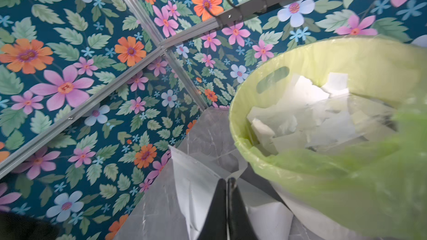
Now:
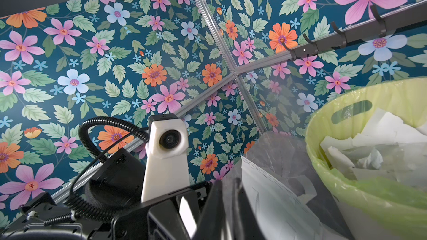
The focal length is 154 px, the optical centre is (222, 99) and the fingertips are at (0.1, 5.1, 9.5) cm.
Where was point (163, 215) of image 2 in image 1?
out of view
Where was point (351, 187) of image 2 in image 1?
[268, 166]
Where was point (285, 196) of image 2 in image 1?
[213, 182]
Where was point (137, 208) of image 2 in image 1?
out of view
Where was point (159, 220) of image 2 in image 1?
out of view
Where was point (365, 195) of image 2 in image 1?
[280, 172]
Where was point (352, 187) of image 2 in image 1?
[269, 165]
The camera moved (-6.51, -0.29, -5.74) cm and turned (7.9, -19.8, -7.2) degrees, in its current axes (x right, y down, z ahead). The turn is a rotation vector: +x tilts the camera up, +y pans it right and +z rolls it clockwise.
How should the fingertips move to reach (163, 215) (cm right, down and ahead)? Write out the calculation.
Same point in image 1: out of view, so can't triangulate
Estimated depth: about 13.4 cm
Right of the camera: about -5.2 cm
Down from the camera: about 9.4 cm
From the fingertips = (right, down, depth) - fingertips = (-5.2, 9.4, 13.4) - (0.1, 5.1, 9.5) = (-5.3, 4.3, 3.9) cm
Would closing now pinch that exact spot? no
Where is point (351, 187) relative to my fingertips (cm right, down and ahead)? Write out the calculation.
Same point in image 1: (268, 166)
Lens distortion: small
With the camera's turn undone = (268, 166) rotated by (-7.9, 19.8, 7.2) degrees = (329, 220)
Parallax in y = 220 - 187 = 33 px
Pixels from centre = 220 - 99 = 121 px
Depth = (focal length * move down - pixels from centre * move ahead) / parallax = (154 * (-0.29) - 121 * (-5.74)) / 33 = (-44.66 - (-694.54)) / 33 = 649.88 / 33 = 19.7 cm
Right of the camera: about 16.5 cm
Down from the camera: about 10.7 cm
From the fingertips = (right, down, depth) - fingertips = (16.5, 10.7, 19.7) - (0.1, 5.1, 9.5) = (16.4, 5.6, 10.2) cm
Would closing now pinch that exact spot? no
